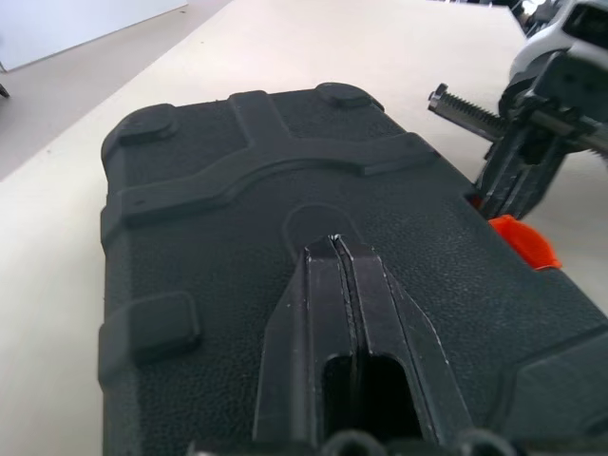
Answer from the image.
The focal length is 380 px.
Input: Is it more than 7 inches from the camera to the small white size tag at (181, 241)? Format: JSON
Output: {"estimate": null}
